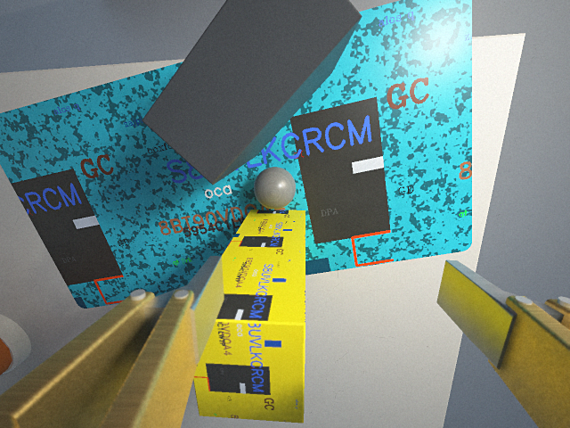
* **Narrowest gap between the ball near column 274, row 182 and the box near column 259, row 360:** 0.8 cm
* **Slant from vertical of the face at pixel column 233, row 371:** 90°
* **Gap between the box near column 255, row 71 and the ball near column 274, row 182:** 1.4 cm
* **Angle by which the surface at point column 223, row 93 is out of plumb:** 90°
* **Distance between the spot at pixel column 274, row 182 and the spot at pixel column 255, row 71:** 11.8 cm
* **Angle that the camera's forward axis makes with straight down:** 19°
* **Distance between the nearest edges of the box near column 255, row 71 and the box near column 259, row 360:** 5.6 cm
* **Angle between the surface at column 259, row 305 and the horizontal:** 90°
